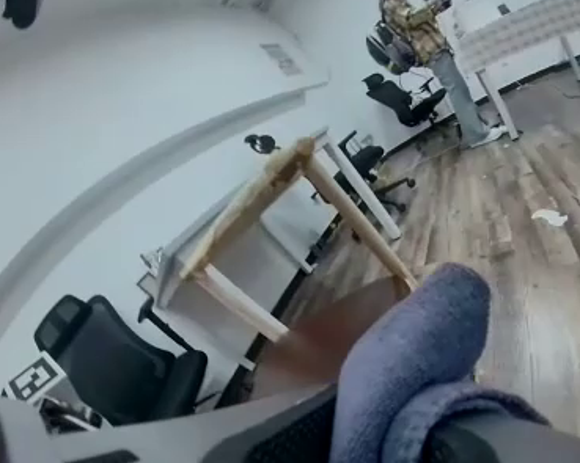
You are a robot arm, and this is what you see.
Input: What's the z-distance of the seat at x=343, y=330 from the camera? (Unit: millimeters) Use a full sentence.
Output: The range from the camera to the seat at x=343, y=330 is 360 millimeters.
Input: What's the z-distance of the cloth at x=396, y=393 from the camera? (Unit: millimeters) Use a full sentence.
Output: The range from the camera to the cloth at x=396, y=393 is 60 millimeters.
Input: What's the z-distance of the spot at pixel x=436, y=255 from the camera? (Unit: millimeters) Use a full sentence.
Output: The range from the camera to the spot at pixel x=436, y=255 is 921 millimeters.
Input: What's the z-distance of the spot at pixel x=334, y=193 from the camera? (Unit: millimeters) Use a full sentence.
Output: The range from the camera to the spot at pixel x=334, y=193 is 339 millimeters.
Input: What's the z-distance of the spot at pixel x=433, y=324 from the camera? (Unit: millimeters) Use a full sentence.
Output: The range from the camera to the spot at pixel x=433, y=324 is 64 millimeters.
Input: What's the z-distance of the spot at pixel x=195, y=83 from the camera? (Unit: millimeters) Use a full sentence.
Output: The range from the camera to the spot at pixel x=195, y=83 is 1981 millimeters.
